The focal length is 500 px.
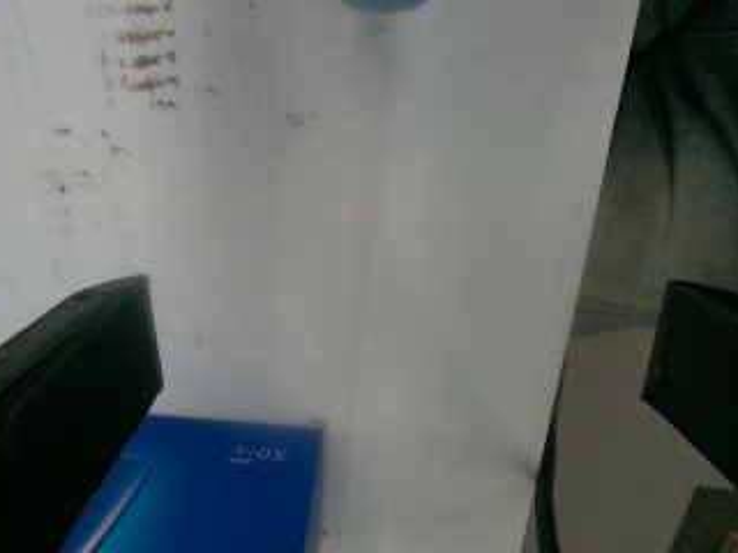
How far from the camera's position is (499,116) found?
0.257 metres

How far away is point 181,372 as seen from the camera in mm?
312

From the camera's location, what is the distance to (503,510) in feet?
1.129

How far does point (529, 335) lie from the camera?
0.298 meters

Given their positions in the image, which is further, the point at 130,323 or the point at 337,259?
the point at 337,259

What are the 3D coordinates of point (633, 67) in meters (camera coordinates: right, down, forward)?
(0.206, -0.164, 0.397)

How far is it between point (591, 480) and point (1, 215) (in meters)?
1.252

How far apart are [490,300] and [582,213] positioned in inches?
2.69

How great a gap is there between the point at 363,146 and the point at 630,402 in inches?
41.48

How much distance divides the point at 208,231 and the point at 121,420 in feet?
0.692

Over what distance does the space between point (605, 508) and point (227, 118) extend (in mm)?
1294

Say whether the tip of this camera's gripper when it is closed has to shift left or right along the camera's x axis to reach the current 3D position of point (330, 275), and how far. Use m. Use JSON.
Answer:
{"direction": "left", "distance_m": 0.028}

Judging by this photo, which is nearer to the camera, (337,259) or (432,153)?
(432,153)

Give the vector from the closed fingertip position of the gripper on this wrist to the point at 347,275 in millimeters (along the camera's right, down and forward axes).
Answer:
(-18, -8, 174)

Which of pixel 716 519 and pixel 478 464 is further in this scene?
pixel 716 519

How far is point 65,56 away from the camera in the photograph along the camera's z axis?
0.816 ft

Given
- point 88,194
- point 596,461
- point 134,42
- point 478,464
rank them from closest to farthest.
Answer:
point 134,42 < point 88,194 < point 478,464 < point 596,461

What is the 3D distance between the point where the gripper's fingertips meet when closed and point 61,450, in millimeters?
69

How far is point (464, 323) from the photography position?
11.67 inches

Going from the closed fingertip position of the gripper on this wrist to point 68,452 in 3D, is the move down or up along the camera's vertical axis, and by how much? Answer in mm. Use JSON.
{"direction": "down", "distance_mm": 17}

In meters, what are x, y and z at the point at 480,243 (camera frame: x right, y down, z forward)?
(0.061, -0.018, 0.279)

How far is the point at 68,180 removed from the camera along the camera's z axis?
0.271m

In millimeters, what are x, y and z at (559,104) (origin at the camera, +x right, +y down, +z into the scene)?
(95, -86, 254)

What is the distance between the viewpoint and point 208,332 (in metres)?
0.302

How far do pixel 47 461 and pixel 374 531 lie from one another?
0.333m

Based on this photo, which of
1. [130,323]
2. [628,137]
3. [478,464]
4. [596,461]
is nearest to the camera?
[130,323]

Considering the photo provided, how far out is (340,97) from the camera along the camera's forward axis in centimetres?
25.4
